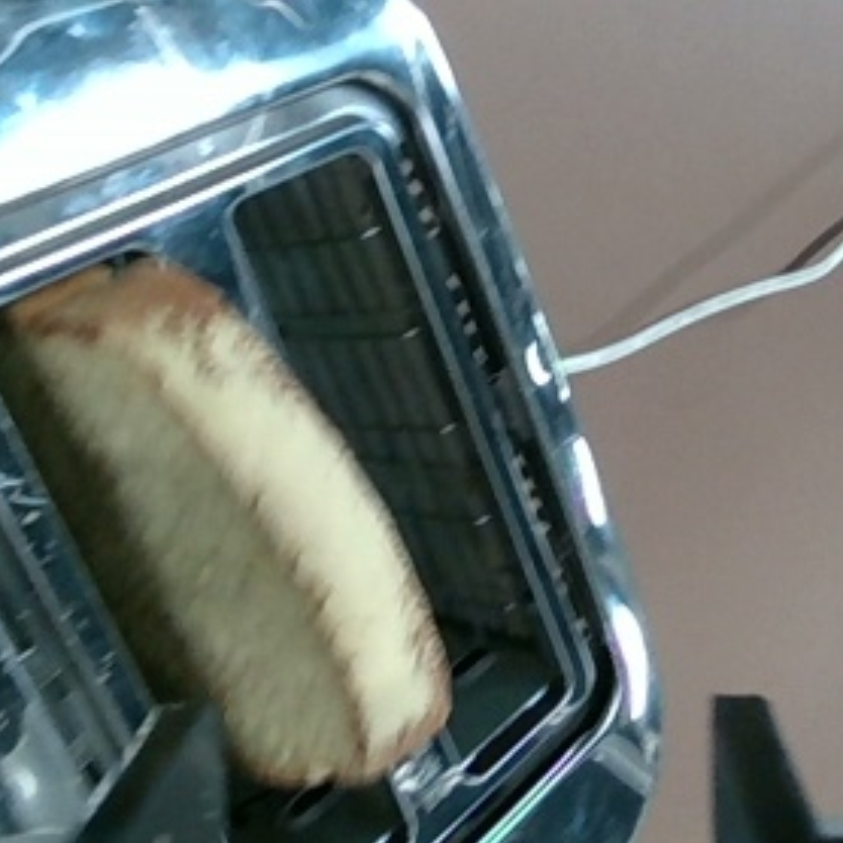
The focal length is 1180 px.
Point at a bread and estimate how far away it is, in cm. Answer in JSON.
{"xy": [219, 526], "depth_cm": 19.4}
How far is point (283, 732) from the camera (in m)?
0.211
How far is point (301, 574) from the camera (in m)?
0.190
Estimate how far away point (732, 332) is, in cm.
60.7
